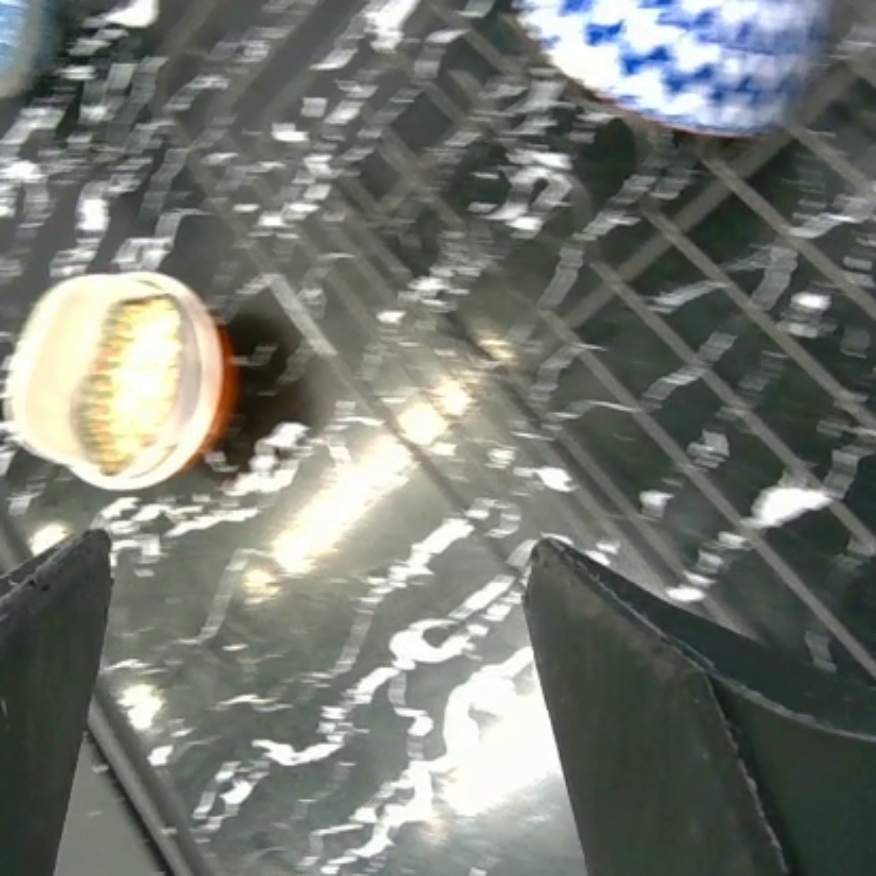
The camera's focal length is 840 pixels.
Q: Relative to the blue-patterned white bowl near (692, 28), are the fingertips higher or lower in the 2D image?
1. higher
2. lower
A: 2
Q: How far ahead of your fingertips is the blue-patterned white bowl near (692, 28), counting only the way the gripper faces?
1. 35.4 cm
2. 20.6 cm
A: 2
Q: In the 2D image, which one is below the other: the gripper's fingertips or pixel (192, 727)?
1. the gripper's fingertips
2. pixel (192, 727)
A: 2
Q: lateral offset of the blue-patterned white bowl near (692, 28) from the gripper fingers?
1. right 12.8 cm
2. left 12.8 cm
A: 1
